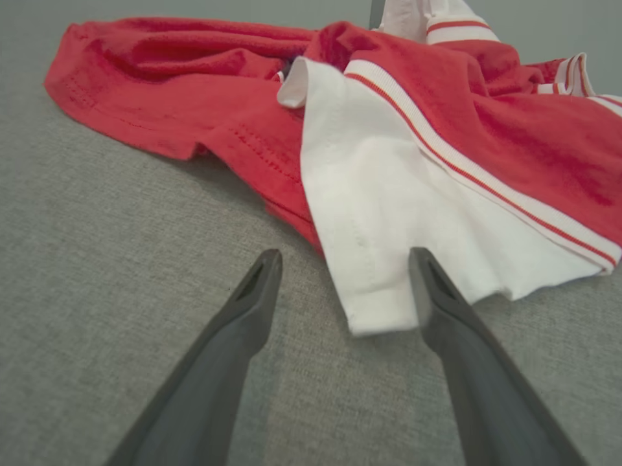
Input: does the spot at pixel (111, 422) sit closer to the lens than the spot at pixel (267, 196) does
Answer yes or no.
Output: yes
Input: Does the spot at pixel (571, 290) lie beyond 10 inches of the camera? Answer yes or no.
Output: no
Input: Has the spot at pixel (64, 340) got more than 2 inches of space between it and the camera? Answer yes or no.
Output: yes
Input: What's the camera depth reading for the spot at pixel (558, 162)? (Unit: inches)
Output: 5.4 inches
